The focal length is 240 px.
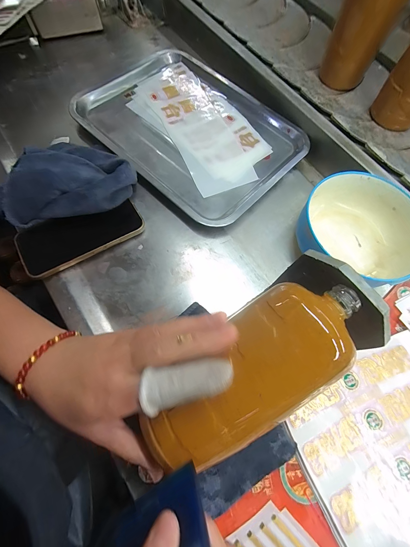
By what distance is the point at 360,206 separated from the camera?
1.223 feet

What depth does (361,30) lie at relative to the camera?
1.245ft

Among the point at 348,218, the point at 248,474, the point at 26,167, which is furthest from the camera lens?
the point at 348,218

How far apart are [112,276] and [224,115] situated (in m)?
0.354

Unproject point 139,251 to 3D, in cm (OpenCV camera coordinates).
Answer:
(-9.2, -3.1, 34.1)

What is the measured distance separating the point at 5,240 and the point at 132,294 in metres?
0.773

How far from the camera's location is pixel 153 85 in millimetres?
465

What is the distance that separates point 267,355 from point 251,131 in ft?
1.346

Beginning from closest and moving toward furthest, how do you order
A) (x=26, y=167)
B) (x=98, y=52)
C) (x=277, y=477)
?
1. (x=277, y=477)
2. (x=26, y=167)
3. (x=98, y=52)

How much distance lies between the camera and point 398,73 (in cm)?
37.0

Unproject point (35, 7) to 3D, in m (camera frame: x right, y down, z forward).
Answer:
(-0.297, -0.467, 0.430)

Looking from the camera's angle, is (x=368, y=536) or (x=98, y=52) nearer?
(x=368, y=536)

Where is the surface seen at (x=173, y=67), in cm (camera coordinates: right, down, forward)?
(-6.2, -40.4, 48.1)

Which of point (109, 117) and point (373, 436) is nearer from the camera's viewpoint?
point (373, 436)

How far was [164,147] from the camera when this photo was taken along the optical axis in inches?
16.19

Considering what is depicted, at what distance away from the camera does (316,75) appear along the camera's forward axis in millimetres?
463

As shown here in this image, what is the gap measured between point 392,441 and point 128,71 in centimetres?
68.2

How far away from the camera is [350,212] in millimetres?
383

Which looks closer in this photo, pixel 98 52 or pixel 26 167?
pixel 26 167

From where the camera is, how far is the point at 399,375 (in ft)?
0.957

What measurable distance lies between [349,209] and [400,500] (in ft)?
1.165

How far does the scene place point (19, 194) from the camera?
0.303m

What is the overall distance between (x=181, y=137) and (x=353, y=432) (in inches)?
18.94
